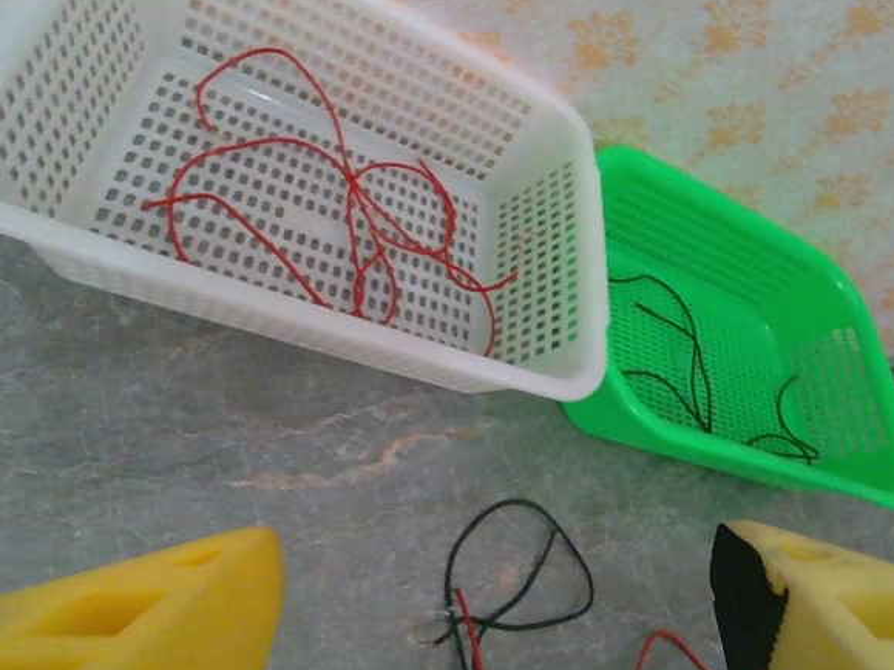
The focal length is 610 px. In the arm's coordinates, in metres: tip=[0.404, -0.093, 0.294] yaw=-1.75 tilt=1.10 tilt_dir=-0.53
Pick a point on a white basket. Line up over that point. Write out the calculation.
White basket: pixel (108, 39)
Where the gripper would land: (188, 646)
Error right in the image ≈ -0.126 m
Error up in the image ≈ 0.302 m
Image right, in the arm's axes = (cos(yaw), sin(yaw)) = (cos(-1.75), sin(-1.75)) = (-0.178, -0.984)
Image up, in the arm's axes = (-sin(yaw), cos(yaw)) = (0.984, -0.178)
Move = error right · image right + error up · image up = -0.126 · (-0.178, -0.984) + 0.302 · (0.984, -0.178) = (0.320, 0.070) m
New position = tip + move = (0.404, -0.093) + (0.320, 0.070) = (0.724, -0.023) m
Length of the move = √(0.320² + 0.070²) = 0.328 m
Lined up before moving (within 0.02 m)? 0.328 ≥ 0.02, so no
